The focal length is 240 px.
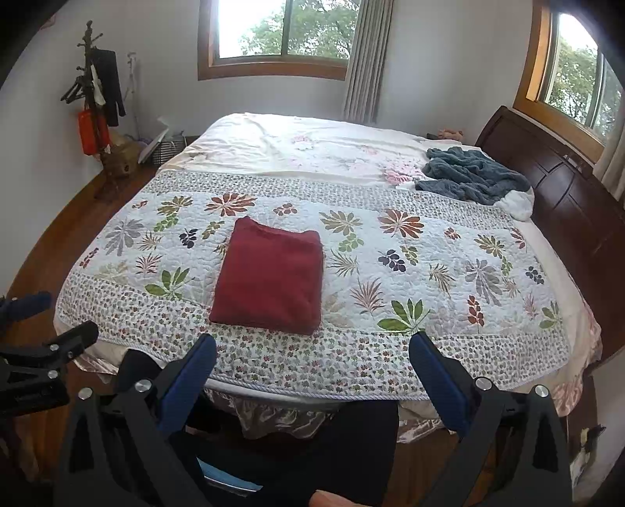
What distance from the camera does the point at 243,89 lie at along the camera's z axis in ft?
5.507

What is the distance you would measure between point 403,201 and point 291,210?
0.434 meters

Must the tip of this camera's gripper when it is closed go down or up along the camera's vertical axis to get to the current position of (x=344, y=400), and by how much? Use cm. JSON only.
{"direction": "down", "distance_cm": 21.0}

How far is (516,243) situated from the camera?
2.259ft

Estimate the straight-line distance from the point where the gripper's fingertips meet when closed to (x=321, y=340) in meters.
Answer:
0.361

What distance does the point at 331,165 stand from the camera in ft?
3.381

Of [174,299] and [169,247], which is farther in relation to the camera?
[169,247]

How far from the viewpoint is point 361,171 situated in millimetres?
1010

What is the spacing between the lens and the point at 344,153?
44.40 inches

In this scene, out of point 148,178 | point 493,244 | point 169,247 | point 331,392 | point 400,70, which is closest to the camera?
point 331,392

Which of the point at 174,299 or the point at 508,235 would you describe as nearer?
the point at 174,299

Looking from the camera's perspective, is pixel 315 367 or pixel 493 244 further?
pixel 493 244

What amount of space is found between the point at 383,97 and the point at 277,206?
5.375 feet

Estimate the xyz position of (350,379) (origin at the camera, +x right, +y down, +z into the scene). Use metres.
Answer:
(0.072, 0.217, 0.415)

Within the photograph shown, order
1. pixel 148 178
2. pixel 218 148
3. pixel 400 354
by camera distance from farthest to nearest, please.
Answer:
1. pixel 148 178
2. pixel 218 148
3. pixel 400 354

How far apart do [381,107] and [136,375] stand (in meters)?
2.265

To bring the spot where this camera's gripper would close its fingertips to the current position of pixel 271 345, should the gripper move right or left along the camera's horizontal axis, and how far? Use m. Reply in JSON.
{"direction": "left", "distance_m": 0.085}

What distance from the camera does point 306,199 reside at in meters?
0.824

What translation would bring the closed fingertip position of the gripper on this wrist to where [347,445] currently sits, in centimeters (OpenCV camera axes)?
(5.7, 26.7, 18.6)

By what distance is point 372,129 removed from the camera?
141.3cm

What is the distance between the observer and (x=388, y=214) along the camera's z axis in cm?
78.9

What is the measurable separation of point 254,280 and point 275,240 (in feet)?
0.432

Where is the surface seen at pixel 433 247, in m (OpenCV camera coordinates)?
(0.375, -0.057, 0.683)

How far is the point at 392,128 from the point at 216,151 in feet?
5.146

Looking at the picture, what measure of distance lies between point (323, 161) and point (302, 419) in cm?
103.6

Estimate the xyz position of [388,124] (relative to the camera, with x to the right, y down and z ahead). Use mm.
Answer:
(668, -1254, 1784)

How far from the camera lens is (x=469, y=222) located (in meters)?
0.796
